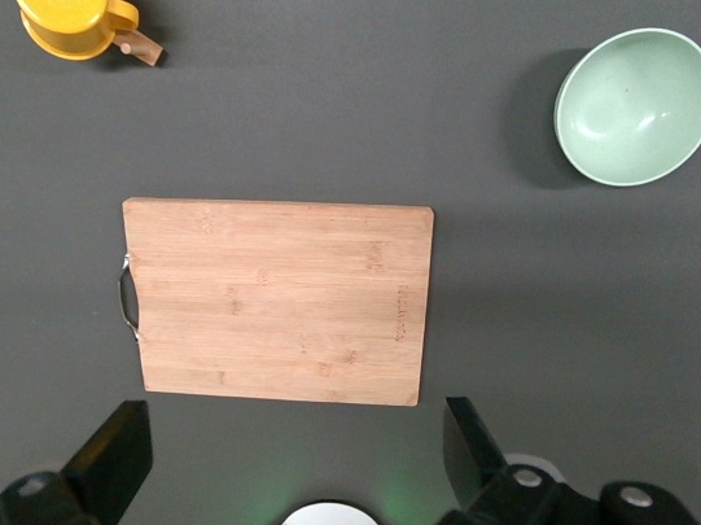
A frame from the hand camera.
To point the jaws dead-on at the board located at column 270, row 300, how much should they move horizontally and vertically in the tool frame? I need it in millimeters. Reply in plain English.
The sideways and vertical offset from the gripper's axis to the board located at column 270, row 300 is 57 millimetres left and 37 millimetres down.
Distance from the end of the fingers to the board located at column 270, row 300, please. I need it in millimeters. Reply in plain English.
The board located at column 270, row 300 sits 397 millimetres from the gripper's fingertips.
